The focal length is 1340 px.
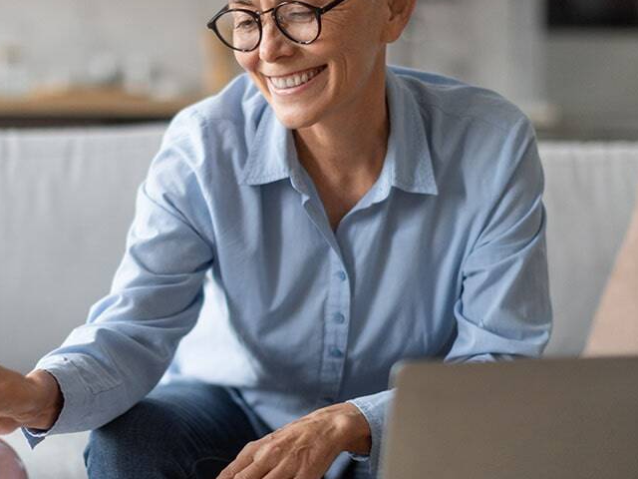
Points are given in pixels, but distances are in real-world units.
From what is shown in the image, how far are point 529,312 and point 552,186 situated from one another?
894mm

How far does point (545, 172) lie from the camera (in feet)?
8.44

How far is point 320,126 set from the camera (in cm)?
172

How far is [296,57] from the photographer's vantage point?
1604 mm

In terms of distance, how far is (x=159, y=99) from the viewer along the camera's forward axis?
5118 millimetres

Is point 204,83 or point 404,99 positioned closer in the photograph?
point 404,99

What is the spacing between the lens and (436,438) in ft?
3.16

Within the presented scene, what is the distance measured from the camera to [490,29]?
5.65 m

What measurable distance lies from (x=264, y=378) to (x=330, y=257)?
0.19 meters

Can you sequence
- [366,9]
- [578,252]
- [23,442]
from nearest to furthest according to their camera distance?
[366,9] → [23,442] → [578,252]

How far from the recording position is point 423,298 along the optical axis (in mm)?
1752

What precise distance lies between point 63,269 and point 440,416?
1567 millimetres

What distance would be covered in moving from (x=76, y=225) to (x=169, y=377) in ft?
1.95

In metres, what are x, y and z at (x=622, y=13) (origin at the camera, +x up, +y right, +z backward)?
(0.89, 1.19, -5.32)

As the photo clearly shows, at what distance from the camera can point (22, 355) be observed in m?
2.41

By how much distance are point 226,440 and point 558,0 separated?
12.9 feet

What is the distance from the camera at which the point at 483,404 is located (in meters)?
0.96

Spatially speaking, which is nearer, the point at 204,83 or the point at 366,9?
the point at 366,9

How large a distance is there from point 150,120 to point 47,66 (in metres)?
0.94

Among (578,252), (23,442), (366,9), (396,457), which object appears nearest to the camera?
(396,457)

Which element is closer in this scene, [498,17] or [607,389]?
[607,389]

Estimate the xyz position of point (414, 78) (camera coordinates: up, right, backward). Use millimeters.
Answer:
(229, 135, -1911)

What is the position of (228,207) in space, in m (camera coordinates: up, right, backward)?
(0.04, -0.12, -1.71)
